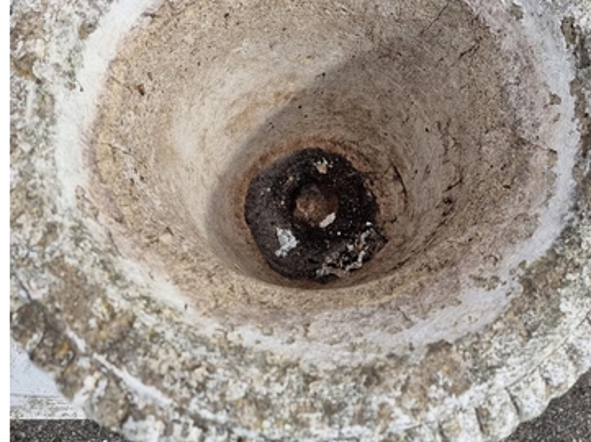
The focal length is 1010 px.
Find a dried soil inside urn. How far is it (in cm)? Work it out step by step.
Pixel: (313, 216)
Opposite edges: (257, 174), (370, 257)
Size in pixels = √((370 - 257)² + (257 - 174)²) = 140 px
Actual size ≈ 13.3 cm
Depth = focal length · actual size / size in pixels = 1010 · 13.3 / 140 = 96.0 cm
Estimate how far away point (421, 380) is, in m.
0.614
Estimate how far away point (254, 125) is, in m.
0.929
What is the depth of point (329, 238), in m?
0.948
